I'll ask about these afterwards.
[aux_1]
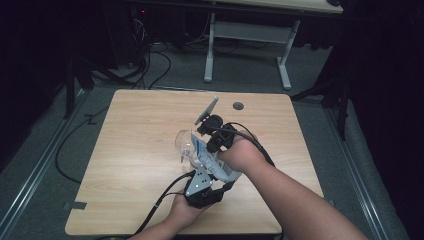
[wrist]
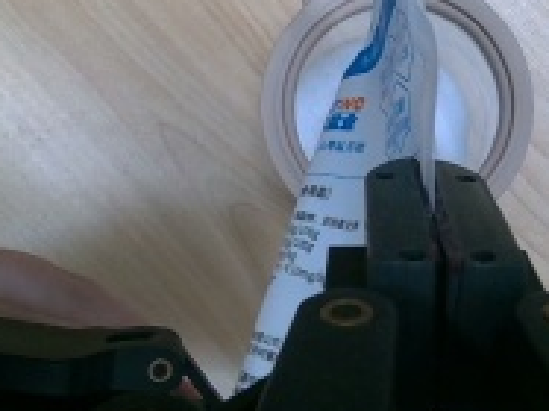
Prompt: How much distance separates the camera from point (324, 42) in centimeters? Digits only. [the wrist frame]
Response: 18.6

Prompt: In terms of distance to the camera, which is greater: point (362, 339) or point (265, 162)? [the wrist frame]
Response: point (265, 162)

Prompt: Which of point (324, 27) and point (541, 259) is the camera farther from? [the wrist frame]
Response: point (541, 259)

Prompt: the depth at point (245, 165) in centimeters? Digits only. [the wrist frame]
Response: 27.9

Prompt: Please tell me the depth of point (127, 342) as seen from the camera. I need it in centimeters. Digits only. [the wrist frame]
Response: 14.0

